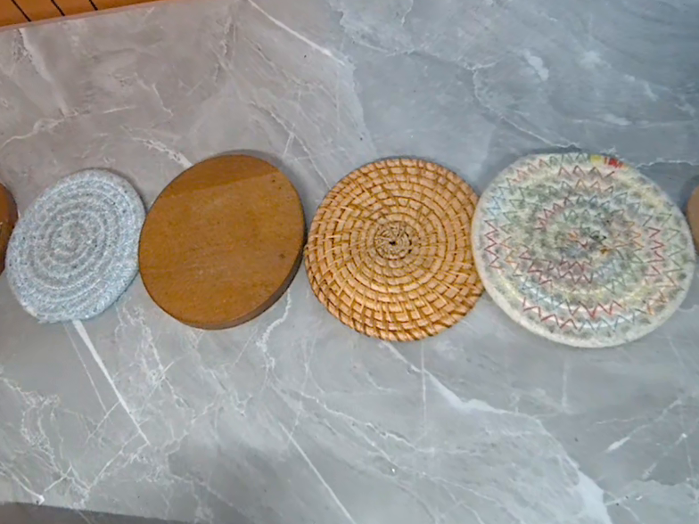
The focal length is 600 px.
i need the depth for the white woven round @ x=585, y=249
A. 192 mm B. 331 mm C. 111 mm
B
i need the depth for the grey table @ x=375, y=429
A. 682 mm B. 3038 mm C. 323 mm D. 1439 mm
C
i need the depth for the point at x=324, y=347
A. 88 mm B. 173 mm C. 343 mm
C
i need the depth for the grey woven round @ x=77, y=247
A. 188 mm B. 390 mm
B
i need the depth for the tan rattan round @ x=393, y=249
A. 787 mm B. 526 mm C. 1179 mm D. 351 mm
D
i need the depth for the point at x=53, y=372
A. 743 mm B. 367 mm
B
